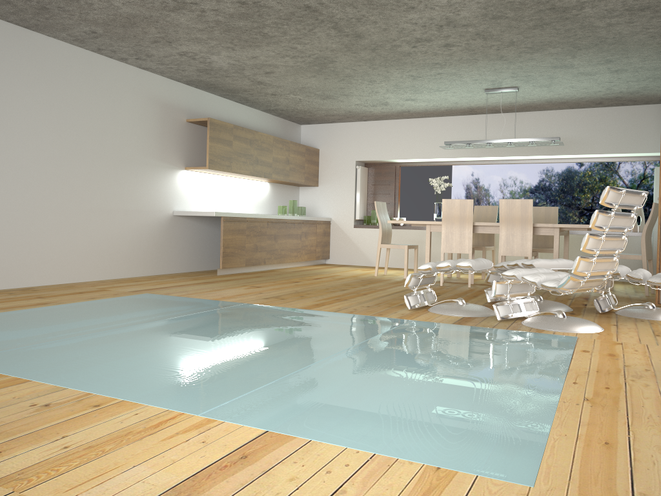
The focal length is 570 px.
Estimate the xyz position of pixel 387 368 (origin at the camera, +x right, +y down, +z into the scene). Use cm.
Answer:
(27, 65, 272)

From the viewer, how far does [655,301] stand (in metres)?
5.32

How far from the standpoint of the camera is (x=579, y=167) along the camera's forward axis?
8.63m

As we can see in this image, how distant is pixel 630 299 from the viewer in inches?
229

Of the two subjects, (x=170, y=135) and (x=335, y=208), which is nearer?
(x=170, y=135)

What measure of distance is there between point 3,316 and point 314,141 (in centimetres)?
691

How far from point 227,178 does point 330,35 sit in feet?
11.4

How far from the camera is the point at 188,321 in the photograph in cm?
386

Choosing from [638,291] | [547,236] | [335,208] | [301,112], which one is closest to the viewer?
[638,291]

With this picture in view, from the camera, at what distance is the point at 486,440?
1.83 meters

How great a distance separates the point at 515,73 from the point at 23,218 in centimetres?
538

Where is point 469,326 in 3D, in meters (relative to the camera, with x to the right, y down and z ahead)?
(0.96, 0.66, 3.96)

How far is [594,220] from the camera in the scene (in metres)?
3.64

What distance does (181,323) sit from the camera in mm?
3777

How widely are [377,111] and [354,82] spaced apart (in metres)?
1.77

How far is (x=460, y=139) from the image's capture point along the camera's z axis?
899cm

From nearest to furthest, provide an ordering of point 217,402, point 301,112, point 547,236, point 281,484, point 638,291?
point 281,484 < point 217,402 < point 638,291 < point 547,236 < point 301,112

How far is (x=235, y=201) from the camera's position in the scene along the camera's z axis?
8.50m

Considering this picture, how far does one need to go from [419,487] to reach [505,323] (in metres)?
2.85

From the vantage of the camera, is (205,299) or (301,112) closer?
(205,299)

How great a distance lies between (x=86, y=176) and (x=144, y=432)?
15.9 ft

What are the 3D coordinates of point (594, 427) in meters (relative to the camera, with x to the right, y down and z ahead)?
(0.91, 0.68, 1.97)

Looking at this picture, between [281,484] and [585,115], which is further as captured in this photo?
[585,115]
